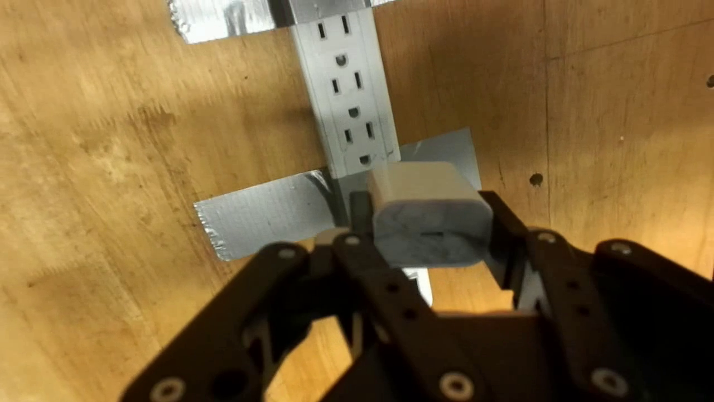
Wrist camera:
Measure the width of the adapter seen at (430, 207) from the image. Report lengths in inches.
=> About 1.7 inches.
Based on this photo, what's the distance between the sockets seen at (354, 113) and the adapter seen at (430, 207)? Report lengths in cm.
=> Close to 11.0 centimeters.
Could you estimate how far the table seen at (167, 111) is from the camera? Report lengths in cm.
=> 24.6 centimeters.
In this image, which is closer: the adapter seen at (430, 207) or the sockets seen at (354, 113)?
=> That would be the adapter.
